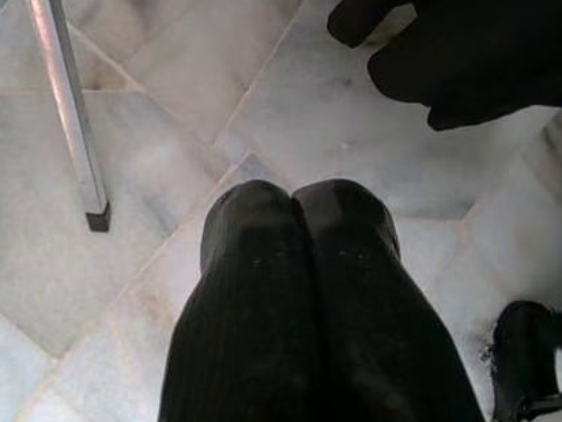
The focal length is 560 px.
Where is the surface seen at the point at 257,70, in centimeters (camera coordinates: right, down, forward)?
(-2.9, -17.5, 67.8)

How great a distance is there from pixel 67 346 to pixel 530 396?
1.691 ft

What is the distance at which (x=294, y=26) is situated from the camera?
2.245ft

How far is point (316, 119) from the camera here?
68.2 centimetres

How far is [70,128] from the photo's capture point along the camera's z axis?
0.50m

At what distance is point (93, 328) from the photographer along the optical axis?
65.0 cm

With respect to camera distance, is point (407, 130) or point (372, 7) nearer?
point (372, 7)

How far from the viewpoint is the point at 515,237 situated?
0.70 m

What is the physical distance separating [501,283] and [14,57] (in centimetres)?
65.8

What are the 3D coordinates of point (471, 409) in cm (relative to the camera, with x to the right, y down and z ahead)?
(2.1, 2.2, 6.4)

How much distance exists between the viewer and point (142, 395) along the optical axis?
2.137ft

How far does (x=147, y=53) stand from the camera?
66.7 cm

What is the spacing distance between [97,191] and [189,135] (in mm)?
135

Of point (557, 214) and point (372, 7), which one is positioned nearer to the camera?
point (372, 7)

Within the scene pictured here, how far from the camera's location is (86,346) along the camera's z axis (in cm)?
64.8

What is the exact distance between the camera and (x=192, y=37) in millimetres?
673

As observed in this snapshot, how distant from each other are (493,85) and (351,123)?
305mm

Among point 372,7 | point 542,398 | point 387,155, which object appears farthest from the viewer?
point 387,155

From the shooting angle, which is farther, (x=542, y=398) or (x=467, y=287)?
(x=467, y=287)

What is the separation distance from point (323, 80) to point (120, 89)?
251mm

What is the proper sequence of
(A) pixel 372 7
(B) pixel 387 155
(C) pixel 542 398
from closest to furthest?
(A) pixel 372 7, (C) pixel 542 398, (B) pixel 387 155

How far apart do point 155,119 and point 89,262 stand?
189 millimetres

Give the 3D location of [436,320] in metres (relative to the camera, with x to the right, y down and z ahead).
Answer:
(0.018, 0.013, 0.067)
